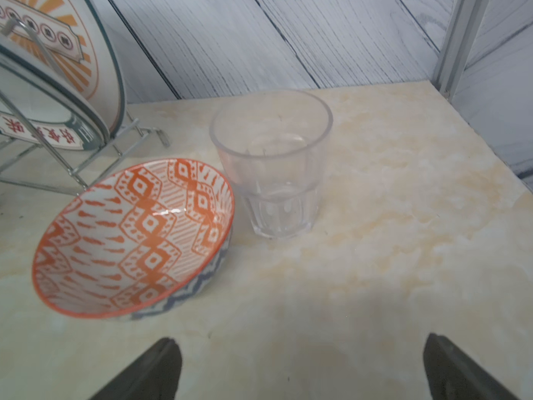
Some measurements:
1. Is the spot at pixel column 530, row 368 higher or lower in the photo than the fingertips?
Lower.
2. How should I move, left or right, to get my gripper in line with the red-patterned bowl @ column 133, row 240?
Left.
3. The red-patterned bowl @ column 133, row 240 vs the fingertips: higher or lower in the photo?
Higher.
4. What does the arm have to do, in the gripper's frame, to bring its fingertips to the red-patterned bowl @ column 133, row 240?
13.2 cm left, 3.1 cm down and 9.6 cm forward.
